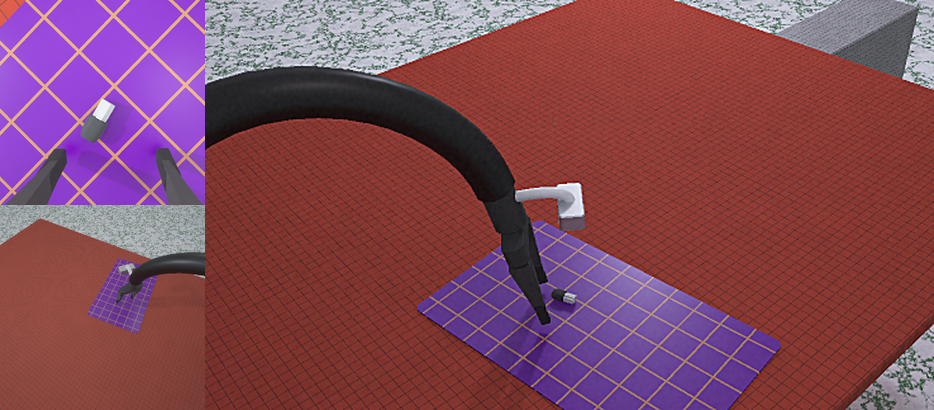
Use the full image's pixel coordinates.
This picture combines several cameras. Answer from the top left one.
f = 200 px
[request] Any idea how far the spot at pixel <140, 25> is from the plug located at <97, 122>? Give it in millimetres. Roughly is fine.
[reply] 86 mm
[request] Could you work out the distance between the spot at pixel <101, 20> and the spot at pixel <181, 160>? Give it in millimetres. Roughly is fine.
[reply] 133 mm
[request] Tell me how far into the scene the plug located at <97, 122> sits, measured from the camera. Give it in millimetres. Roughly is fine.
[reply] 151 mm
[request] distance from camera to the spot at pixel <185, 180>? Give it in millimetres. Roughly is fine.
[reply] 155 mm
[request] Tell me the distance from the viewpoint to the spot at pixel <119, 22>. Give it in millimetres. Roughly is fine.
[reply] 161 mm
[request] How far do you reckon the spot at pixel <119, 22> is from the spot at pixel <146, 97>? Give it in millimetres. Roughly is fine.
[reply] 66 mm
